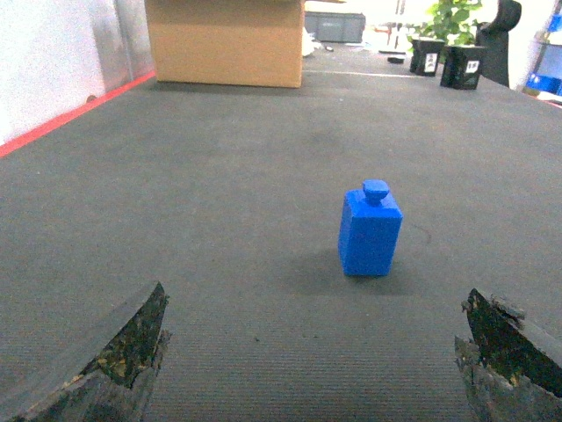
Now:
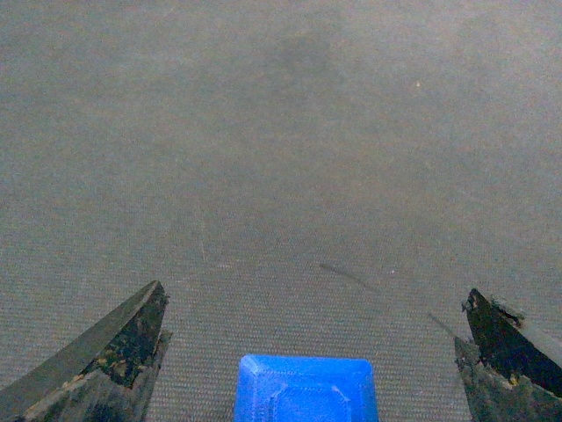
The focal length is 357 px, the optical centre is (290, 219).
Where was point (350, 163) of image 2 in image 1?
[361, 178]
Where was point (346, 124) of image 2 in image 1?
[355, 165]
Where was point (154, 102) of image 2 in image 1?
[248, 157]
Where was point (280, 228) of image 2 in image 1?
[333, 198]
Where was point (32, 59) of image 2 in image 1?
[170, 142]
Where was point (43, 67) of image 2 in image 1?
[178, 145]
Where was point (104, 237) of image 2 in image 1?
[249, 202]
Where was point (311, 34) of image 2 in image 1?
[324, 130]
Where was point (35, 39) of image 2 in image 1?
[166, 133]
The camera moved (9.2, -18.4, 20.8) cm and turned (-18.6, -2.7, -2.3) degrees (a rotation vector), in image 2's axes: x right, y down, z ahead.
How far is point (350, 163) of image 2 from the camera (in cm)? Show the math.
Same point in image 1: (361, 178)
Lens distortion: small
With the camera's turn undone = (361, 178) rotated by (18.6, 2.7, 2.3) degrees = (391, 54)
Shift in y = 54 - 163 = -109 px
Pixels from centre = 54 - 219 = -165 px
Depth = (focal length * move down - pixels from centre * move ahead) / shift = (357 * (-18.4) - (-165) * 20.8) / (-109) = (-6568.8 - (-3432)) / (-109) = -3136.8 / (-109) = 28.8 cm
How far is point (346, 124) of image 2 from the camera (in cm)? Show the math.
Same point in image 1: (355, 165)
Lens distortion: small
With the camera's turn undone = (355, 165) rotated by (18.6, 2.7, 2.3) degrees = (386, 38)
Shift in y = 38 - 124 = -86 px
Pixels from centre = 38 - 219 = -181 px
Depth = (focal length * move down - pixels from centre * move ahead) / shift = (357 * (-18.4) - (-181) * 20.8) / (-86) = (-6568.8 - (-3764.8)) / (-86) = -2804 / (-86) = 32.6 cm
